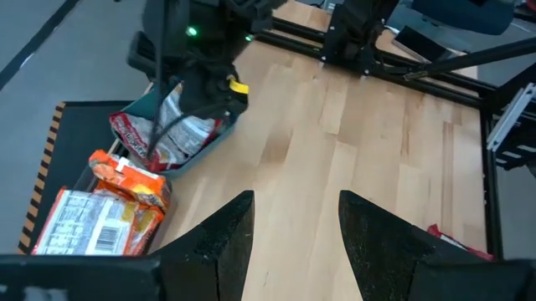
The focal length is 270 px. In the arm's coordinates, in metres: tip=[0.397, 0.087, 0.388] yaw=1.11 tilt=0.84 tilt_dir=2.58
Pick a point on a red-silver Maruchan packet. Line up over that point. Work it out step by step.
Red-silver Maruchan packet: at (88, 229)
Spot straight below the gripper: (249, 273)
Offset right in the image ≈ -0.222 m
Offset up in the image ≈ 0.043 m
Image right, in the arm's axes = (cos(yaw), sin(yaw)) = (cos(1.11), sin(1.11)) = (0.445, 0.896)
Image up, in the arm's axes = (-sin(yaw), cos(yaw)) = (-0.896, 0.445)
Move = offset right × image right + offset up × image up = -0.222 × (0.445, 0.896) + 0.043 × (-0.896, 0.445) = (-0.137, -0.180) m
Target = tip + move = (0.397, 0.087) + (-0.137, -0.180) = (0.260, -0.093) m
Distance to move = √((-0.137)² + (-0.180)²) = 0.226 m
Already lined up (within 0.02 m)? 0.226 ≥ 0.02, so no
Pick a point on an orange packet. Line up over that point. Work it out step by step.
Orange packet: at (129, 180)
Spot straight below the gripper: (249, 273)
Offset right in the image ≈ -0.182 m
Offset up in the image ≈ 0.112 m
Image right, in the arm's axes = (cos(yaw), sin(yaw)) = (cos(1.11), sin(1.11)) = (0.445, 0.896)
Image up, in the arm's axes = (-sin(yaw), cos(yaw)) = (-0.896, 0.445)
Move = offset right × image right + offset up × image up = -0.182 × (0.445, 0.896) + 0.112 × (-0.896, 0.445) = (-0.181, -0.113) m
Target = tip + move = (0.397, 0.087) + (-0.181, -0.113) = (0.216, -0.026) m
Distance to move = √((-0.181)² + (-0.113)²) = 0.213 m
Already lined up (within 0.02 m)? 0.213 ≥ 0.02, so no
